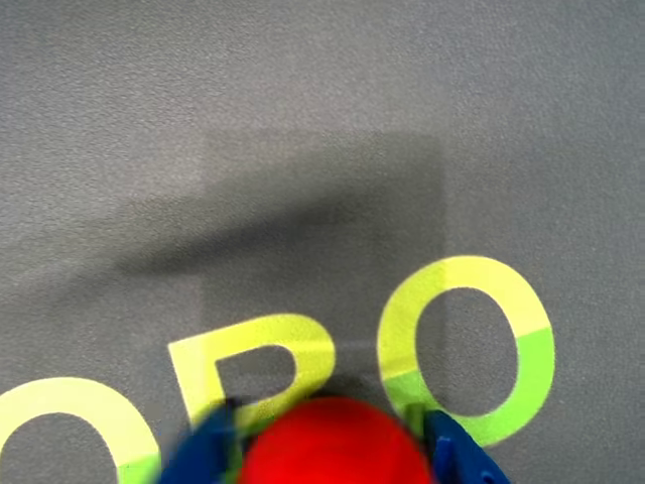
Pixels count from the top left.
(1) how far away is the point at (131,449) from the camera in this shot
Answer in a sentence.
Solution: The distance from the camera to the point at (131,449) is 6.9cm.
(2) Distance, the point at (620,255) to the point at (21,55)? Answer in a sentence.
Solution: The distance separating the point at (620,255) and the point at (21,55) is roughly 13.7cm.
(3) Quick one: depth of the point at (21,55)? Answer in a sentence.
Solution: The point at (21,55) lies at roughly 7.0cm from the camera.
(4) depth of the point at (511,31)
Answer in a sentence.
Solution: Seen from the camera, the point at (511,31) lies at a depth of 8.0cm.
(5) Let me know whether the point at (41,213) is farther from the camera than 4.9cm.
Solution: Yes.
(6) Quick one: depth of the point at (121,336)? Answer in a sentence.
Solution: Looking through the camera, the point at (121,336) is about 6.9cm away.
(7) Can you tell how far the point at (620,255) is from the camera? Answer in a sentence.
Solution: The range from the camera to the point at (620,255) is 8.0cm.
